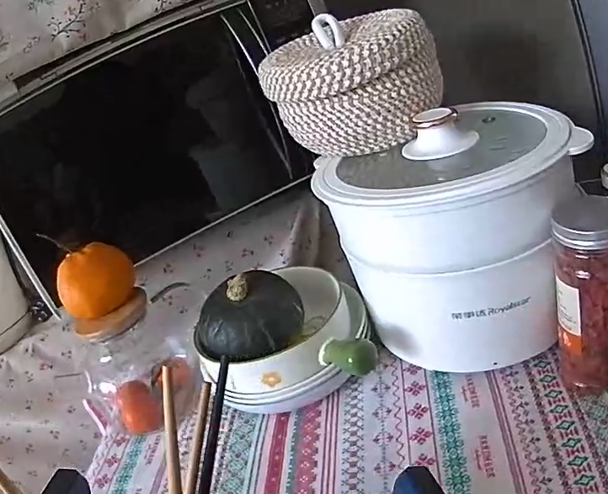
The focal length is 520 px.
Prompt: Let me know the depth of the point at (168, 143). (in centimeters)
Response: It's about 59 cm away.

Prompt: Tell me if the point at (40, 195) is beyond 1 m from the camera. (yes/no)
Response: no

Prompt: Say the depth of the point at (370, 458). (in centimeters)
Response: The point at (370, 458) sits about 38 cm away.

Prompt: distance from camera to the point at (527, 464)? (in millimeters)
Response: The depth is 325 mm.

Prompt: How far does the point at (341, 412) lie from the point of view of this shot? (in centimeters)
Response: 44 cm or so.

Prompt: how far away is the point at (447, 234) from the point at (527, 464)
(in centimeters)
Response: It comes to 17 cm.

